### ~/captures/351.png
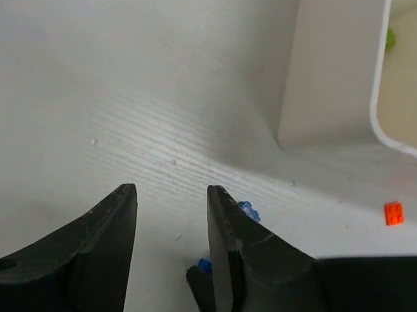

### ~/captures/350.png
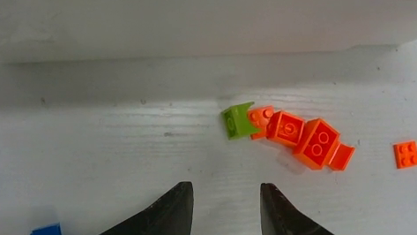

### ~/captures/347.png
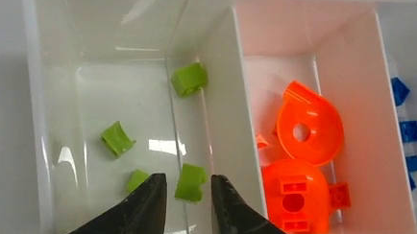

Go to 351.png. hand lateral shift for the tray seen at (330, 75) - Right 8.4 centimetres
